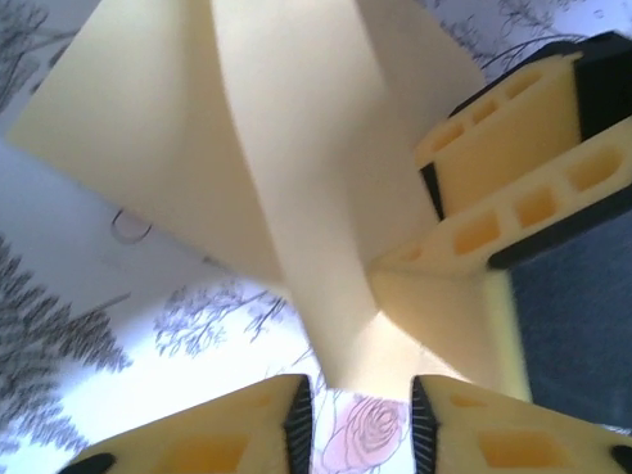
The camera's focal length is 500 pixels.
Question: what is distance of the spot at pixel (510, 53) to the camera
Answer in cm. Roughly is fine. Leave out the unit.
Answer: 17

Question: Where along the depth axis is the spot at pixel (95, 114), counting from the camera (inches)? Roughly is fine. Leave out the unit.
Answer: 4

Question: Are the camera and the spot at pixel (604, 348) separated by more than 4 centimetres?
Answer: yes

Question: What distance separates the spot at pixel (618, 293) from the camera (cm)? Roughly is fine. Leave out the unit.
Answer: 8

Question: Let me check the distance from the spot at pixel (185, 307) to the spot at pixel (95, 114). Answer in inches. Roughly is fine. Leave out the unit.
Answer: 2

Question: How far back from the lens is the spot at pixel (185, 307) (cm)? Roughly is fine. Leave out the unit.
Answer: 12

